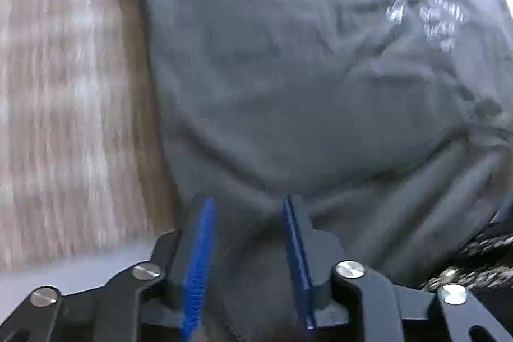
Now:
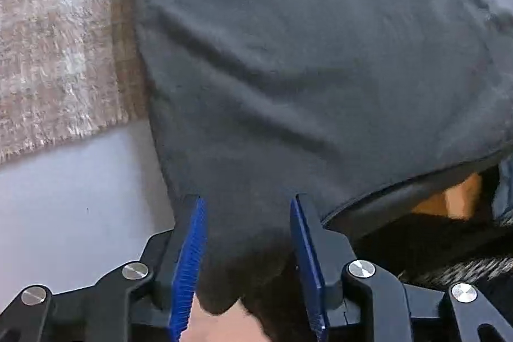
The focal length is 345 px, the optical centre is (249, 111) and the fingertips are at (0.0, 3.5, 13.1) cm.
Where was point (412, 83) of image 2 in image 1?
[404, 182]
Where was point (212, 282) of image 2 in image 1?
out of view
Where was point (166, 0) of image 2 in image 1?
[190, 105]
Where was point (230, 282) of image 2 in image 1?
out of view
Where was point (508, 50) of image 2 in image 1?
[486, 136]
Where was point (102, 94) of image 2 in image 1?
[127, 201]
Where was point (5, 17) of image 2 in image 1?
[13, 99]
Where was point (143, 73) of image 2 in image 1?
[170, 186]
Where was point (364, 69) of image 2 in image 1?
[364, 173]
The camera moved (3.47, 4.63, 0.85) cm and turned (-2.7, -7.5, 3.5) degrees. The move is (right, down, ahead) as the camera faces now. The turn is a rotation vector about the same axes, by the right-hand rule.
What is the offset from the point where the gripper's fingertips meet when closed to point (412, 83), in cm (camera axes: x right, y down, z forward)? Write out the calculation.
Match in image 1: (404, 182)
Lens distortion: too large to triangulate
Estimated depth ≈ 18.9 cm
Right of the camera ≈ 9.8 cm
Down from the camera ≈ -1.6 cm
From the fingertips = (right, down, depth) − fingertips = (9.8, -1.6, 18.9) − (0.0, 3.5, 13.1) = (9.8, -5.1, 5.8) cm
Between the fingers? no
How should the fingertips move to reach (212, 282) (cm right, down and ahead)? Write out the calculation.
Match in image 1: out of view, so can't triangulate
Estimated depth ≈ 14.6 cm
Right of the camera ≈ -1.7 cm
Down from the camera ≈ 8.0 cm
From the fingertips = (right, down, depth) − fingertips = (-1.7, 8.0, 14.6) − (0.0, 3.5, 13.1) = (-1.7, 4.5, 1.5) cm
Between the fingers? no
